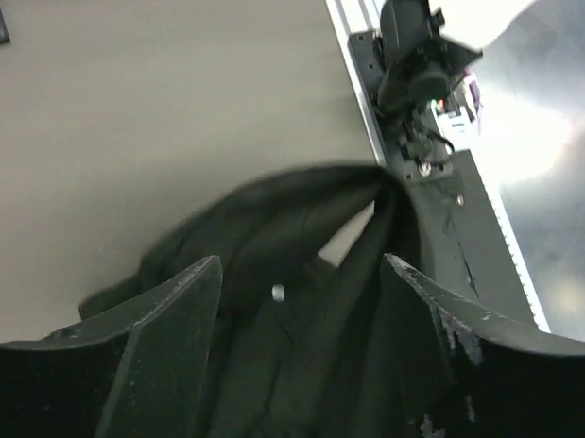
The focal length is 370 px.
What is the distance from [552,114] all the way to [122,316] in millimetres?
540

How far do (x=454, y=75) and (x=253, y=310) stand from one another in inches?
10.83

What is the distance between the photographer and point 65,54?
409 millimetres

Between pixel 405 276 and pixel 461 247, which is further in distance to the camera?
pixel 461 247

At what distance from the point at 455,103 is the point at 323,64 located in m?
0.165

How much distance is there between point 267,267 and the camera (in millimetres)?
344

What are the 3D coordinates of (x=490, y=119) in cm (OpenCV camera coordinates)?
(24.2, -12.2, 44.4)

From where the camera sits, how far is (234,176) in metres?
0.396

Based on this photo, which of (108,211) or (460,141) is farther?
(460,141)

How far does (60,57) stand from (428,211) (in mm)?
441

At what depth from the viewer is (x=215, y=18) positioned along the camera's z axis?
43.9 cm

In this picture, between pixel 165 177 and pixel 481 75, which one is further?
pixel 481 75

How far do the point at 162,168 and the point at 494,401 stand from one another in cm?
38.1

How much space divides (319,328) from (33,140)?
0.351m

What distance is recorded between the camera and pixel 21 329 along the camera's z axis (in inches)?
13.44

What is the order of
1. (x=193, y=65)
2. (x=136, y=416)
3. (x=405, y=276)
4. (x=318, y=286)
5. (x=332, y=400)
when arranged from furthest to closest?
(x=193, y=65) → (x=318, y=286) → (x=332, y=400) → (x=405, y=276) → (x=136, y=416)

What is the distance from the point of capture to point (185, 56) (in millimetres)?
423

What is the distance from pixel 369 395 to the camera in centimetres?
32.6

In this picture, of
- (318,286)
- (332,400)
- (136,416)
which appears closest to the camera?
(136,416)

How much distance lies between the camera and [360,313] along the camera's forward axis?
361mm

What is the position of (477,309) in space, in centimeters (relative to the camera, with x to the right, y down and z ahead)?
(4.6, 2.3, 9.1)

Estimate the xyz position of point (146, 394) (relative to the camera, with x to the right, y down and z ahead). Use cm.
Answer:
(-3.2, 3.9, 8.1)

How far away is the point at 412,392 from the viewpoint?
106 millimetres
